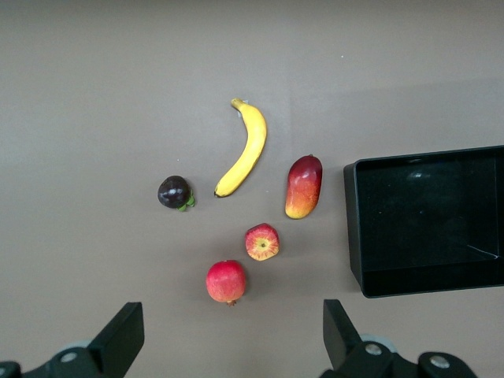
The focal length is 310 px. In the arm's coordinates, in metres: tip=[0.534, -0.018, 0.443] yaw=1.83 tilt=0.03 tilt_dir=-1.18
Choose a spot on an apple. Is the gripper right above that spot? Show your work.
Apple: at (262, 242)
Going straight down, the gripper lands at: (256, 202)
Error right in the picture ~ 0.013 m
Error up in the picture ~ -0.065 m
Picture right, in the arm's axes = (cos(yaw), sin(yaw)) = (cos(1.83), sin(1.83)) = (-0.256, 0.967)
Picture up, in the arm's axes = (-sin(yaw), cos(yaw)) = (-0.967, -0.256)
Move = error right * picture right + error up * picture up = 0.013 * (-0.256, 0.967) + (-0.065) * (-0.967, -0.256) = (0.060, 0.029) m
Target = tip + move = (0.534, -0.018) + (0.060, 0.029) = (0.594, 0.011) m
Length of the move = sqrt(0.060**2 + 0.029**2) = 0.067 m
Lined up (within 0.02 m)? 0.067 >= 0.02, so no
